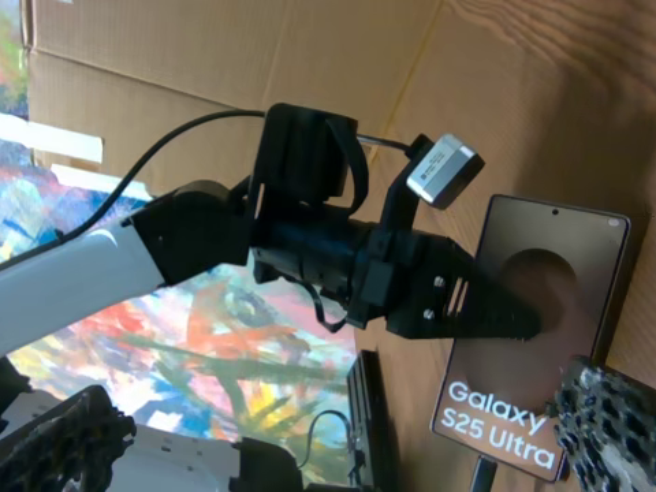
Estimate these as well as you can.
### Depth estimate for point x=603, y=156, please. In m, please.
0.285 meters

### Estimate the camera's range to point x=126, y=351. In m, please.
1.103 meters

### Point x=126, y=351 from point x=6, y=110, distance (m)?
0.612 meters

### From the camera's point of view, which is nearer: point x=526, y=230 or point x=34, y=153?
point x=526, y=230

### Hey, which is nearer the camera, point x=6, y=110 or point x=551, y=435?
point x=551, y=435

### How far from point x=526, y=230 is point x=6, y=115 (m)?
0.885 meters

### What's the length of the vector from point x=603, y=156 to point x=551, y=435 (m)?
0.176 meters

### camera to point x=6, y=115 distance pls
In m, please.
0.772 meters

